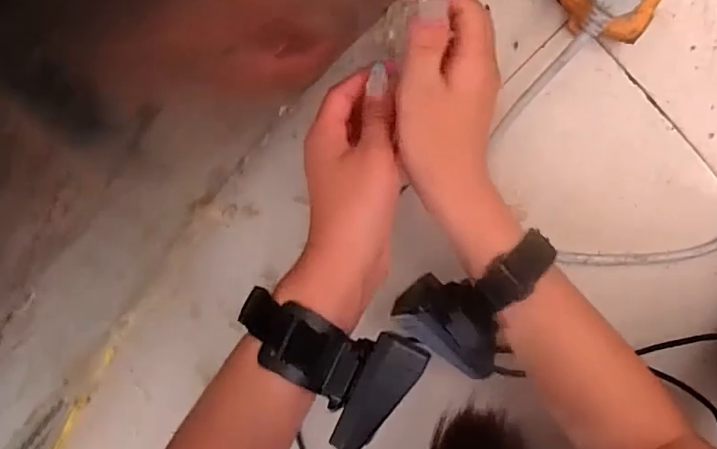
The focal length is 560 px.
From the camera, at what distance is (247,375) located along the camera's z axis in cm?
26.4

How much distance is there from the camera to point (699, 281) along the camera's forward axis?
0.378 meters

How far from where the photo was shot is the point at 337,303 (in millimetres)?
285

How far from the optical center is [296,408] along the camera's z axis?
27.7 centimetres

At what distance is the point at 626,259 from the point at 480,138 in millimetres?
173

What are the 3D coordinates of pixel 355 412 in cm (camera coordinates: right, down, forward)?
(-0.4, 9.9, 28.7)

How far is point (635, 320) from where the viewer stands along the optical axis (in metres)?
0.394

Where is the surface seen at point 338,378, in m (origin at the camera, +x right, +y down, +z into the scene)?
(-0.013, 0.080, 0.288)

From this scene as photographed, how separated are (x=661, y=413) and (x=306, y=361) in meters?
0.205

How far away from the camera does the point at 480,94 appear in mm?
296

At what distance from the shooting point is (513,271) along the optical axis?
299mm

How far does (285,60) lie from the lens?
31.1cm

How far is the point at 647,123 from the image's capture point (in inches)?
14.20

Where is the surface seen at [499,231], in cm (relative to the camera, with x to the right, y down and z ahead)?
(8.1, 0.4, 31.2)
